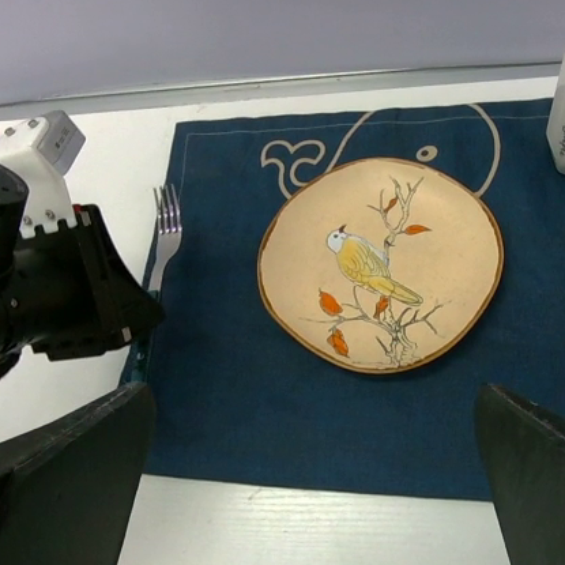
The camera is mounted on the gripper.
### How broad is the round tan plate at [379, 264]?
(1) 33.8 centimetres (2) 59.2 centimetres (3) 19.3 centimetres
3

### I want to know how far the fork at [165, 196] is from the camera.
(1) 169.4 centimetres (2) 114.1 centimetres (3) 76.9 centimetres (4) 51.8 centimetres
4

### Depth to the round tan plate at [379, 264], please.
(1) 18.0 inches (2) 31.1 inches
1

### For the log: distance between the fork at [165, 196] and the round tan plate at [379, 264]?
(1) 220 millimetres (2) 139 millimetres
1

